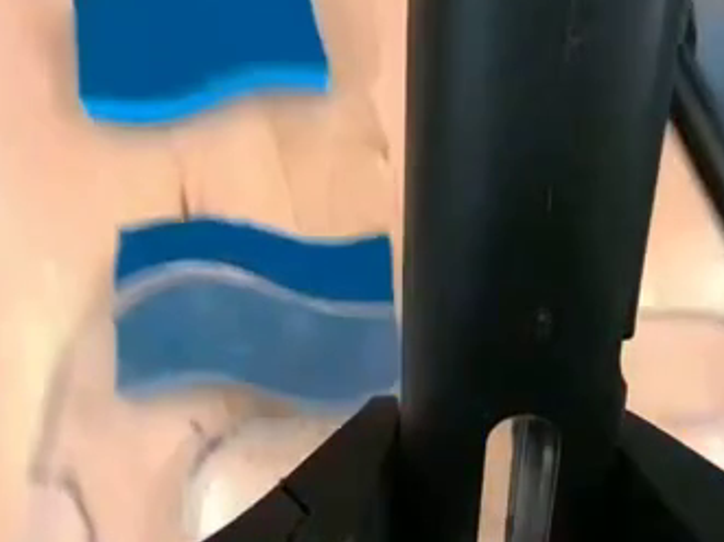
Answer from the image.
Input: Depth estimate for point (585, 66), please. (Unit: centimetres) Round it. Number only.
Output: 6
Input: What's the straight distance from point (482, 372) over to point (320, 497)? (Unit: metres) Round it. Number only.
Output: 0.02
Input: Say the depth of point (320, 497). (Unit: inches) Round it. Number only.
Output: 3
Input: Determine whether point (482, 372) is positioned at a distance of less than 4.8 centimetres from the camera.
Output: No.
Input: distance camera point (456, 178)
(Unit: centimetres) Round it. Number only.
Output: 7
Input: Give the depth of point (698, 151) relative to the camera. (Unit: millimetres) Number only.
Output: 337
